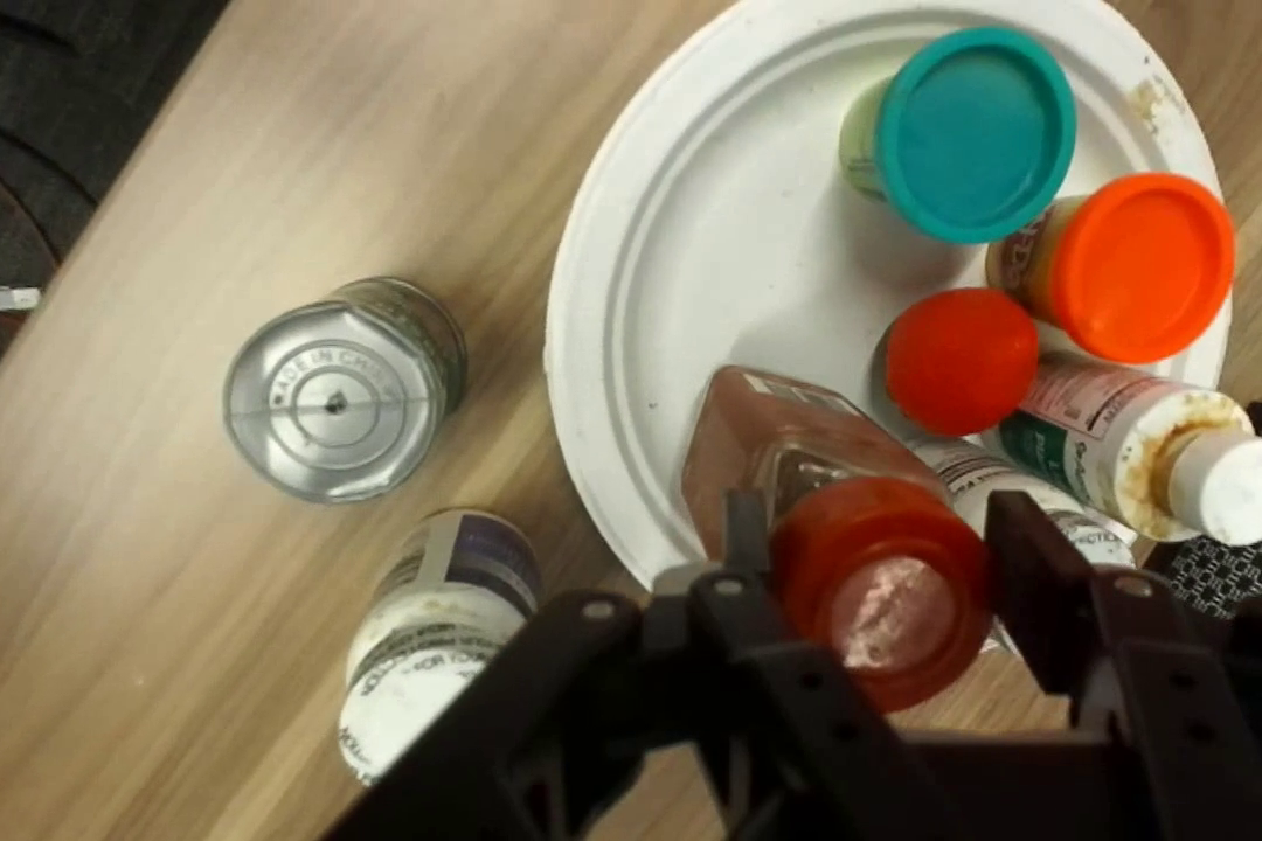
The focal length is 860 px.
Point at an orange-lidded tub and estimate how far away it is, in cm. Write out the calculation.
Pixel: (1142, 269)
Edge pixels: (1087, 195), (1154, 362)
Apparent size = sqrt((1154 - 1087)^2 + (362 - 195)^2) = 180 px
Real size ≈ 5.0 cm
Distance from the camera = focal length * real size / apparent size = 860 * 5.0 / 180 = 23.9 cm
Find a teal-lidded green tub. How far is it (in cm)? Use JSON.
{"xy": [976, 134], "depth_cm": 21.2}
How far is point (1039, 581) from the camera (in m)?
0.140
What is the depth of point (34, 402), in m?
0.235
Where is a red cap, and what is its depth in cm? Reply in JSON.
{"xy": [883, 597], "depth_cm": 15.2}
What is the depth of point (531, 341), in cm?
25.6
